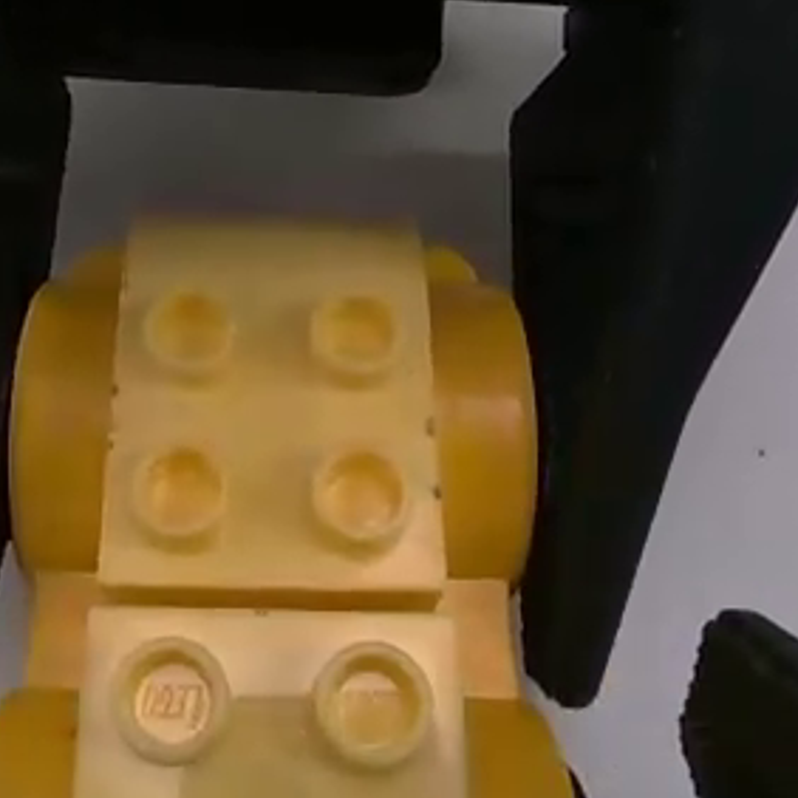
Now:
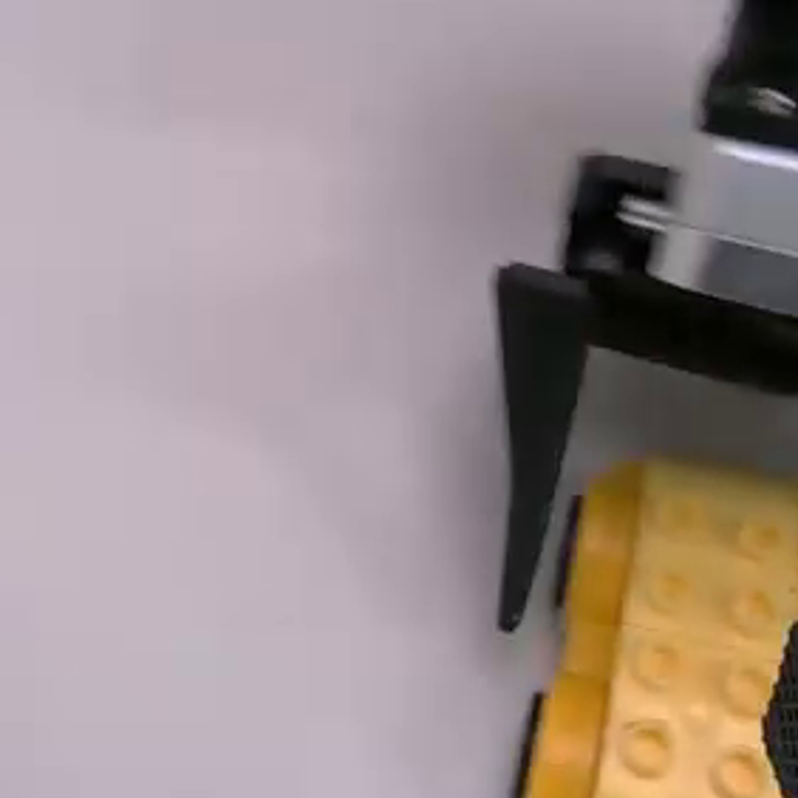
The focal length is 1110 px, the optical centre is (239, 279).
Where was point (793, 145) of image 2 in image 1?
moved
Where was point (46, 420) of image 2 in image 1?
out of view
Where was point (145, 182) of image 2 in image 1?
out of view
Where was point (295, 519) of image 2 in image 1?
out of view
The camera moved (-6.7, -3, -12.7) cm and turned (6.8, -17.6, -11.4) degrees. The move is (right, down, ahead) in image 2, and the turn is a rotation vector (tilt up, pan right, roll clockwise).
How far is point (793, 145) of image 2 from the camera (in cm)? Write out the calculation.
Match in image 1: it moved, so can't triangulate
Depth by eye ≈ 16.7 cm
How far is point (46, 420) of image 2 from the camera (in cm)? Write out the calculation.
Match in image 1: out of view, so can't triangulate
Depth by eye ≈ 32.1 cm
